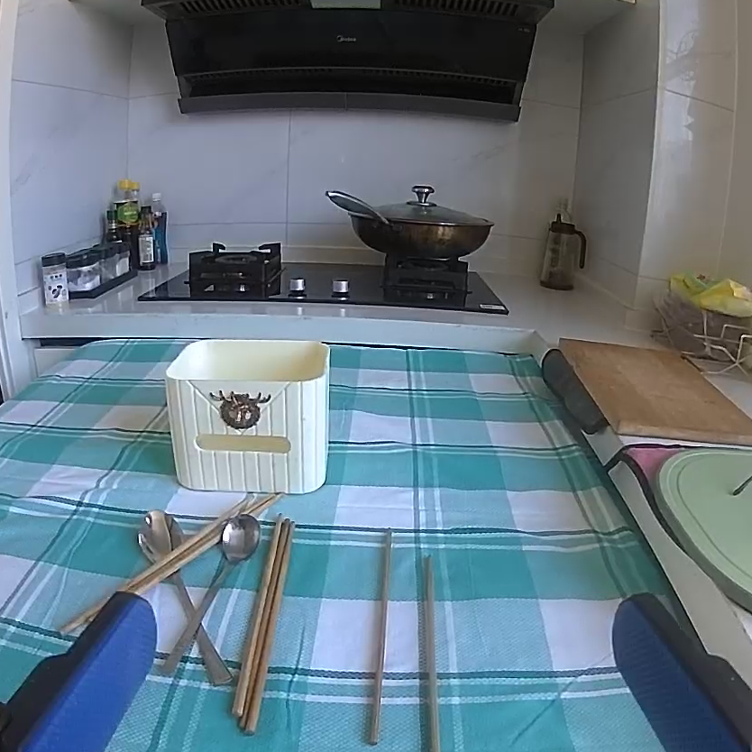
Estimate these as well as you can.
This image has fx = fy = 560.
- The wok seen at (x=418, y=228) is the goal; which way does the wooden cutting board seen at (x=649, y=390) move relative to the camera: farther or closer?
- farther
- The wok seen at (x=418, y=228) remains still. In the picture, must the wooden cutting board seen at (x=649, y=390) travel down or up to get to it?
- up
- Toward the cream utensil box seen at (x=243, y=403): must the wok seen at (x=418, y=228) shift left or right in the frame?
- left
- Which direction, right or left, would a robot push the wok seen at (x=418, y=228) to get it to the wooden cutting board seen at (x=649, y=390)?
- right
- Seen from the camera, does the wok seen at (x=418, y=228) have to move closer or farther to get over to the cream utensil box seen at (x=243, y=403)?
- closer
- Is the cream utensil box seen at (x=243, y=403) too wide for a parallel gripper with a 40cm stroke?
- no
